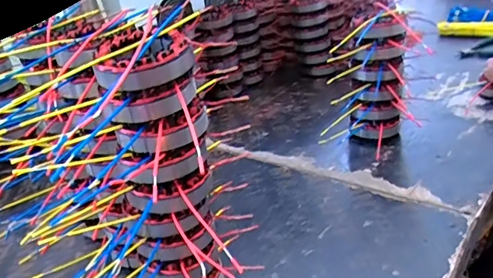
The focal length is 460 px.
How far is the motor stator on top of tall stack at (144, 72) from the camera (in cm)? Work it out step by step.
Opposite edges: (100, 87), (191, 47)
Physical size ~ 8.8 cm
Size in the image = sqrt((191 - 100)**2 + (87 - 47)**2) = 99 px
Depth = focal length * physical size / size in the image = 460 * 8.8 / 99 = 40.9 cm
